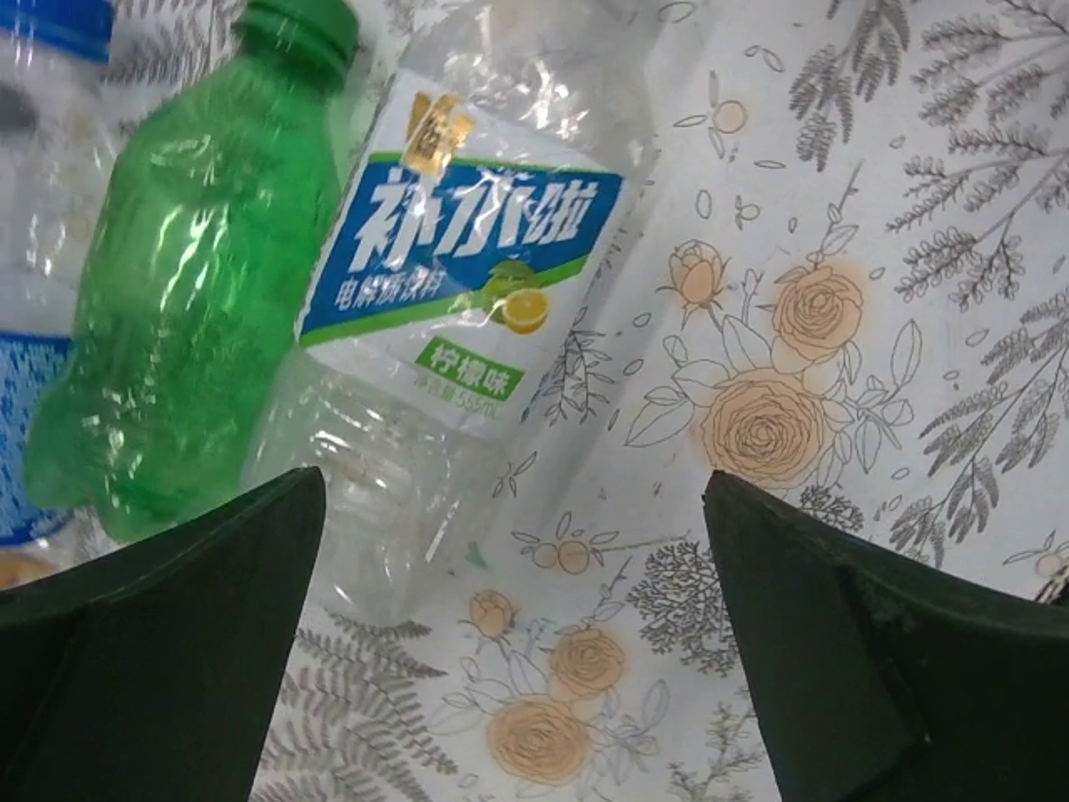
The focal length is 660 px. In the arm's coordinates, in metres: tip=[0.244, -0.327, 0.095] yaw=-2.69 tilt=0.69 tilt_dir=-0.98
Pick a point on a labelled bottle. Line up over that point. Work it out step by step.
Labelled bottle: at (57, 142)
Where the gripper would land: (543, 417)
Gap right in the picture ≈ -0.165 m
Gap up in the picture ≈ 0.091 m
Picture right, in the arm's axes = (cos(yaw), sin(yaw)) = (cos(-2.69), sin(-2.69)) = (-0.900, -0.436)
Picture up, in the arm's axes = (-sin(yaw), cos(yaw)) = (0.436, -0.900)
Move = gap right · picture right + gap up · picture up = -0.165 · (-0.900, -0.436) + 0.091 · (0.436, -0.900) = (0.188, -0.010) m
New position = tip + move = (0.244, -0.327) + (0.188, -0.010) = (0.432, -0.337) m
Length of the move = √(0.188² + (-0.010)²) = 0.188 m
Already lined up (within 0.02 m)? 0.188 ≥ 0.02, so no
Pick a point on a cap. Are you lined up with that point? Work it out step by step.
Cap: at (75, 25)
Where the gripper would land: (543, 417)
Gap right in the picture ≈ -0.121 m
Gap up in the picture ≈ 0.112 m
Picture right, in the arm's axes = (cos(yaw), sin(yaw)) = (cos(-2.69), sin(-2.69)) = (-0.900, -0.436)
Picture up, in the arm's axes = (-sin(yaw), cos(yaw)) = (0.436, -0.900)
Move = gap right · picture right + gap up · picture up = -0.121 · (-0.900, -0.436) + 0.112 · (0.436, -0.900) = (0.158, -0.048) m
New position = tip + move = (0.244, -0.327) + (0.158, -0.048) = (0.402, -0.375) m
Length of the move = √(0.158² + (-0.048)²) = 0.165 m
Lined up (within 0.02 m)? 0.165 ≥ 0.02, so no
